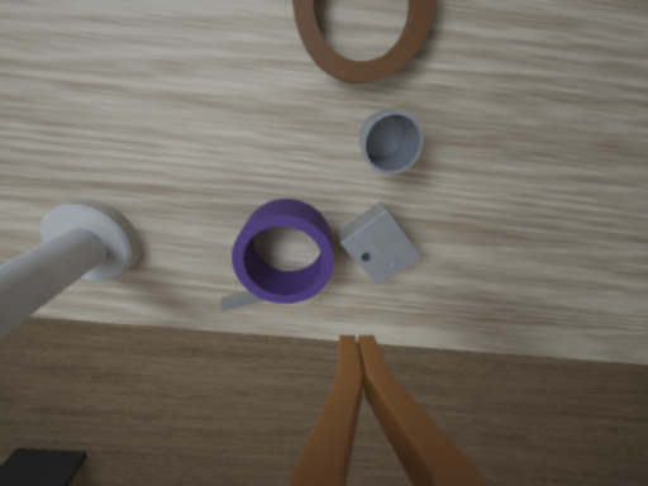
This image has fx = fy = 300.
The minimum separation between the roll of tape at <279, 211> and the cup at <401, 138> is 2.8 in.
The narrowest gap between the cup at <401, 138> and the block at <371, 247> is 1.6 in.
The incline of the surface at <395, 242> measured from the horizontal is 0°.
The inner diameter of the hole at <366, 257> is 0.4 in.
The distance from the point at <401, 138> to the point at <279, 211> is 5.2 in.
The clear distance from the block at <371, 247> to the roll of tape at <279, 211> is 0.3 in.
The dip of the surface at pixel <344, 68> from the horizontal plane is 0°.
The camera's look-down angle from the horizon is 64°.
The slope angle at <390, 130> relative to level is 0°.
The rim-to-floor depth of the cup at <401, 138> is 2.0 in.
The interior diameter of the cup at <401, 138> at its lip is 1.6 in.
